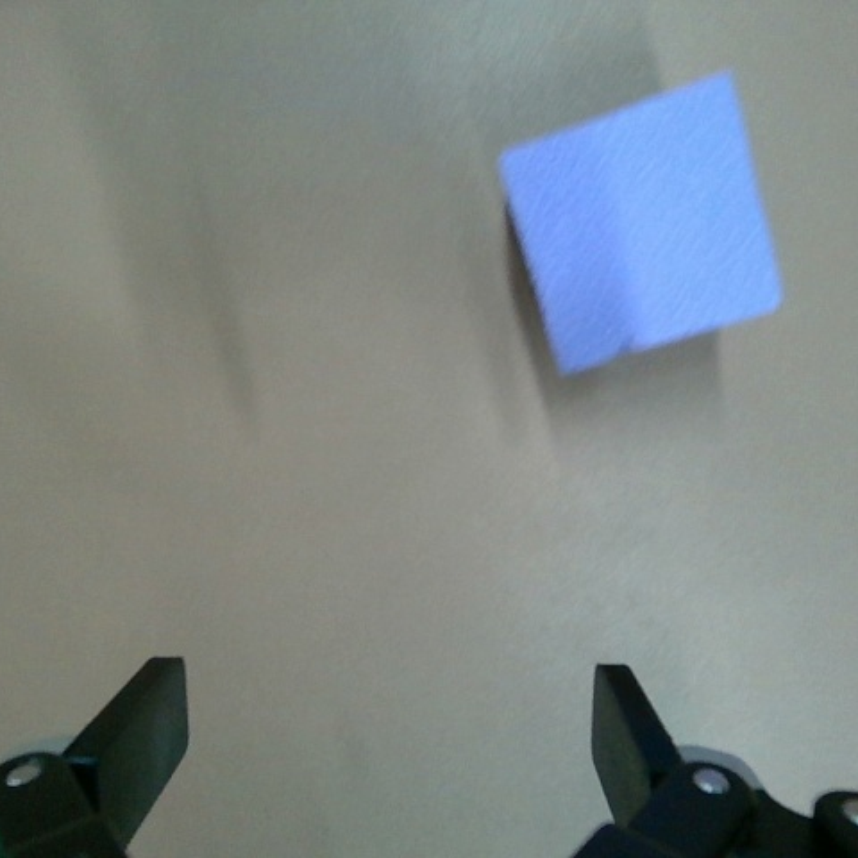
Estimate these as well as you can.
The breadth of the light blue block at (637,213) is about 5.9 cm.
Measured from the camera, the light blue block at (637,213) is 17.5 cm away.
